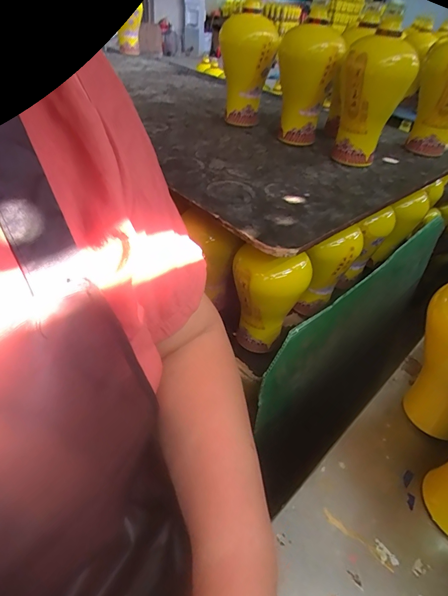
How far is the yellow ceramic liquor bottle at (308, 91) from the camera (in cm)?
57.5
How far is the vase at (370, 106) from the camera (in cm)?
53.3
